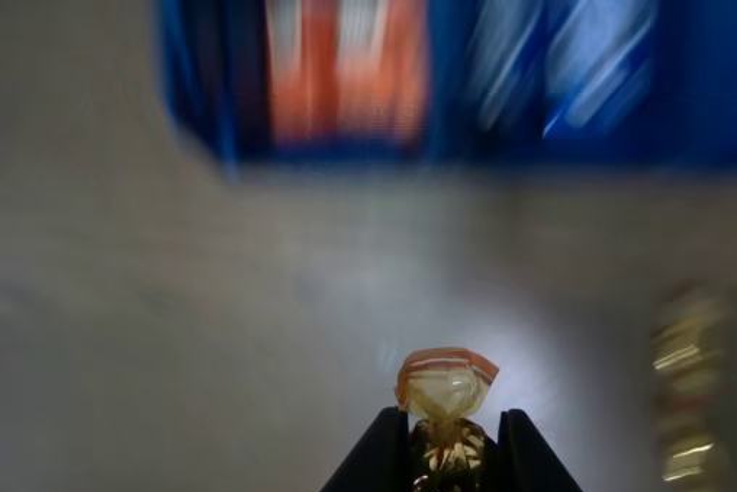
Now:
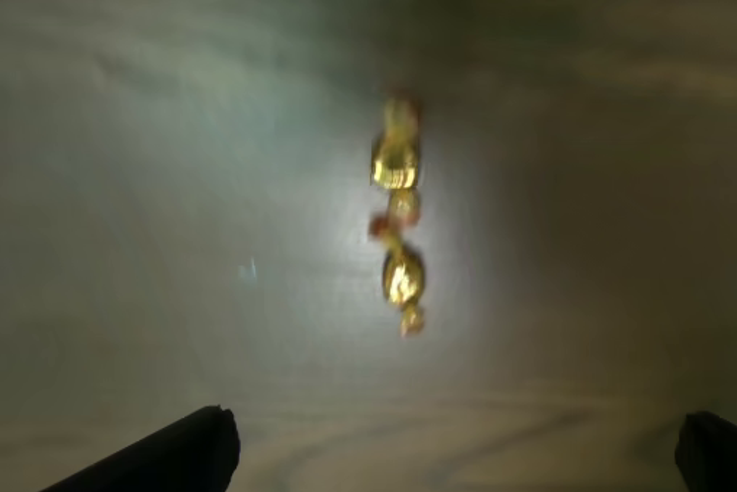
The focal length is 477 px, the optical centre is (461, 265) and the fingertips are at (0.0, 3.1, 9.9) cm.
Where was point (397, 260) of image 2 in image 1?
[679, 435]
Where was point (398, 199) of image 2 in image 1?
[683, 380]
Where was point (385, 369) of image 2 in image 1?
out of view
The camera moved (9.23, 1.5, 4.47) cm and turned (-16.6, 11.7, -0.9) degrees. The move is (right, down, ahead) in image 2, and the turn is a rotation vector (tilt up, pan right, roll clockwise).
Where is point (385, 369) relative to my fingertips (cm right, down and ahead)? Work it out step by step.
In image 1: out of view, so can't triangulate
Depth ≈ 25.4 cm
Right of the camera = (x - centre x) · depth / focal length = (385 - 461) · 25.4 / 477 = -4.0 cm
Down from the camera = (y - centre y) · depth / focal length = (369 - 265) · 25.4 / 477 = 5.5 cm
Offset = (right, down, depth) - fingertips = (-4.0, 5.5, 25.4) - (0.0, 3.1, 9.9) = (-4.0, 2.4, 15.5) cm
Between the fingers? no
